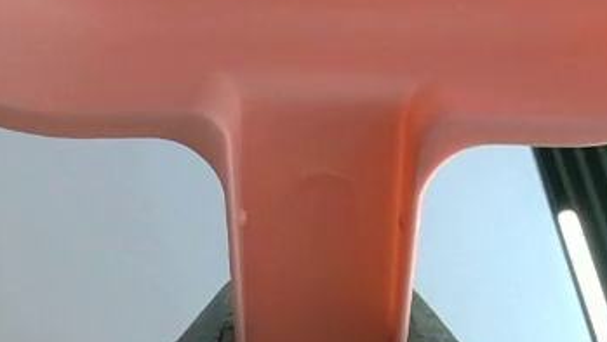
Operator: Check: the spot at (x=399, y=264) nearer than 20 cm to camera? Return a boolean.
Robot: true
Operator: Which of the two, the spot at (x=239, y=44) or the spot at (x=66, y=144), is further from the camera?
Robot: the spot at (x=66, y=144)
Operator: Depth reading at the spot at (x=286, y=23) in cm?
Robot: 12 cm
Operator: How far off is the spot at (x=20, y=54) from whoever took this picture in cm?
Robot: 11 cm
Operator: Judging from the image, how far is the spot at (x=166, y=306) from the spot at (x=20, y=54) in cm?
Robot: 86 cm
